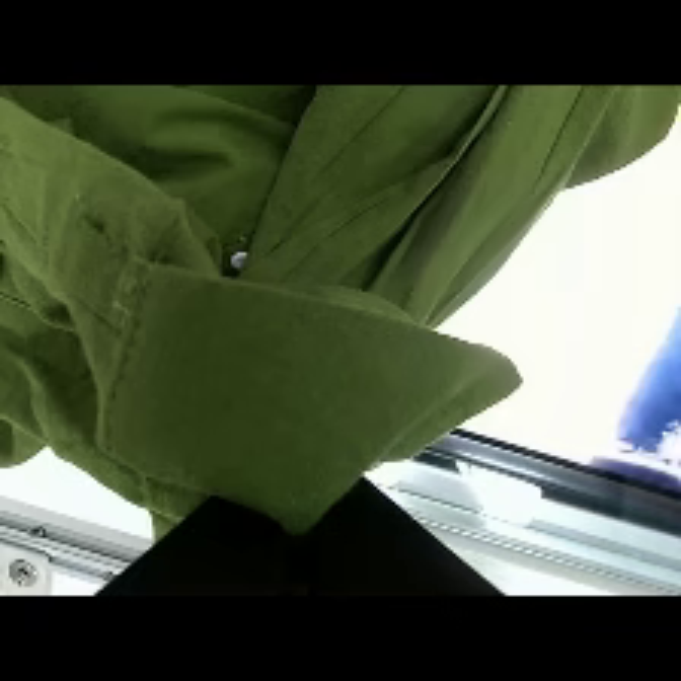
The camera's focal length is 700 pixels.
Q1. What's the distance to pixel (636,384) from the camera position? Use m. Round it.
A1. 0.37 meters

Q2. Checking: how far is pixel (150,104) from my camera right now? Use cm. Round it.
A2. 33 centimeters

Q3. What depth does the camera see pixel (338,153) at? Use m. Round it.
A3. 0.30 meters

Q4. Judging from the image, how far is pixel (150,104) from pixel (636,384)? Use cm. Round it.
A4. 28 centimeters

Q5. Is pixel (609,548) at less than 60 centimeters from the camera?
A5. Yes

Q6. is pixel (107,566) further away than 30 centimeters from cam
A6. Yes

